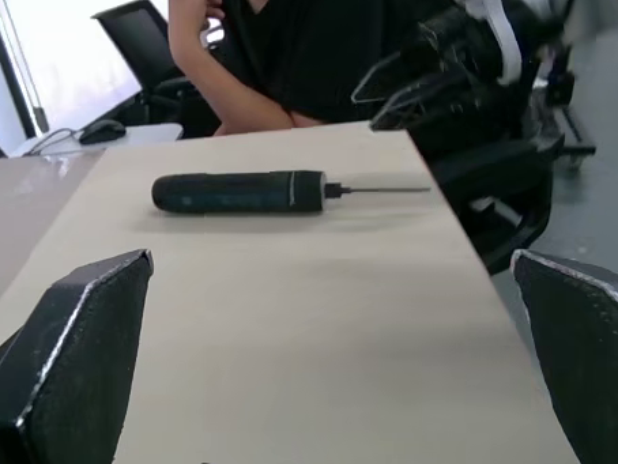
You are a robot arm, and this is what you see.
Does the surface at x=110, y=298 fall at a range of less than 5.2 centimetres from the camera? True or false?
false
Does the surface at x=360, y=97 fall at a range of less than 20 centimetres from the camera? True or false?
false
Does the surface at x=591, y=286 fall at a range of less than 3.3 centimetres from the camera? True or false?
false
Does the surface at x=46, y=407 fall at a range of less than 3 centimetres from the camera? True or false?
false
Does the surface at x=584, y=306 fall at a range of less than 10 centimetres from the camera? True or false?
true
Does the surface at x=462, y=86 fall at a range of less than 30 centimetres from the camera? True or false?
false
